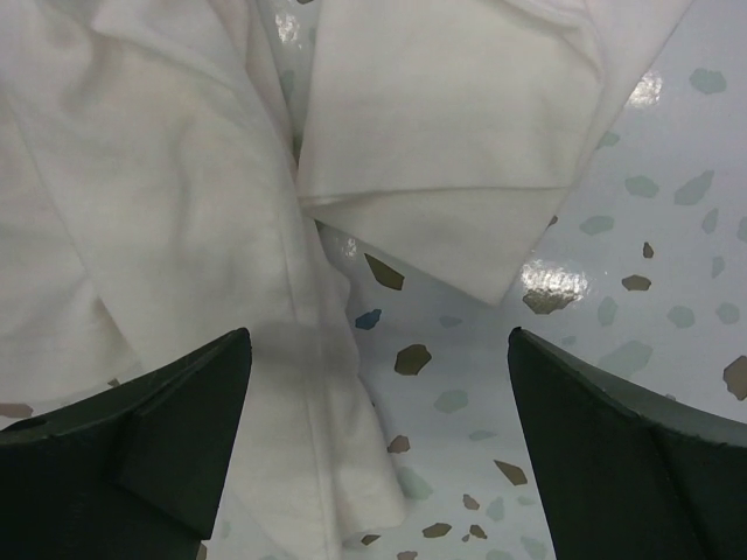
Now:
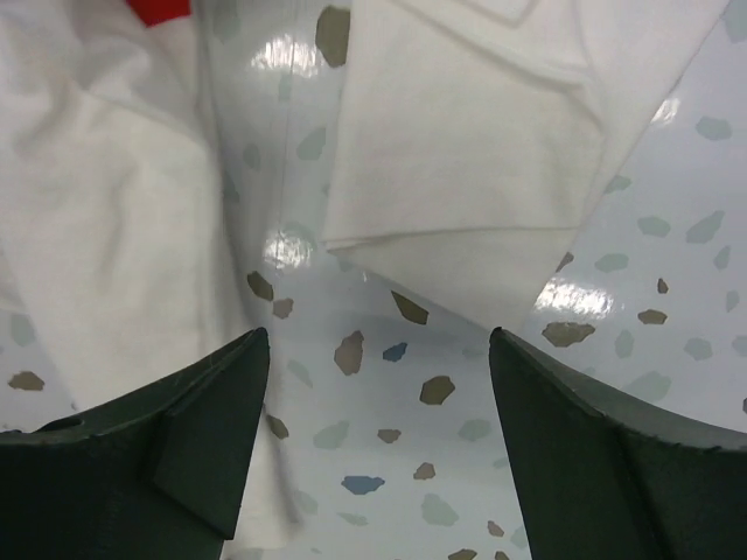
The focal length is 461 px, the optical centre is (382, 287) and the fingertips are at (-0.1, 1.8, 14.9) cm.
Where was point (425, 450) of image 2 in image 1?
[400, 423]
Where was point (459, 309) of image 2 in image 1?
[441, 276]
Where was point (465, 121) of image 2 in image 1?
[453, 68]
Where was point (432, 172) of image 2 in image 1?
[415, 124]
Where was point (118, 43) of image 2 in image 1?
out of view
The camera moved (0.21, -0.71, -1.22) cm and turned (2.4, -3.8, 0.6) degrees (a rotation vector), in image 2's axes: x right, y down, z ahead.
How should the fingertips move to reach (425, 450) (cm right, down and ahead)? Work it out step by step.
Same point in image 1: (400, 423)
Lens distortion: small
With the camera's turn undone = (400, 423) rotated by (-2.4, 3.8, -0.6) degrees = (433, 445)
Shift in x = 433 - 425 = 8 px, too small to triangulate
Depth ~ 20.3 cm
Right of the camera = (x - centre x) * depth / focal length = (425 - 382) * 20.3 / 461 = 1.9 cm
Down from the camera = (y - centre y) * depth / focal length = (450 - 287) * 20.3 / 461 = 7.2 cm
Offset = (right, down, depth) - fingertips = (1.9, 7.2, 20.3) - (-0.1, 1.8, 14.9) = (2.0, 5.4, 5.4) cm
Would closing now pinch that exact spot? no
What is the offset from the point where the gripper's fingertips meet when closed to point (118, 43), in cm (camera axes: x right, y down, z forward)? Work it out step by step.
Same point in image 1: out of view, so can't triangulate
Depth ~ 14.5 cm
Right of the camera ~ -8.5 cm
Down from the camera ~ -7.8 cm
Offset = (right, down, depth) - fingertips = (-8.5, -7.8, 14.5) - (-0.1, 1.8, 14.9) = (-8.4, -9.6, -0.4) cm
Would closing now pinch that exact spot? no
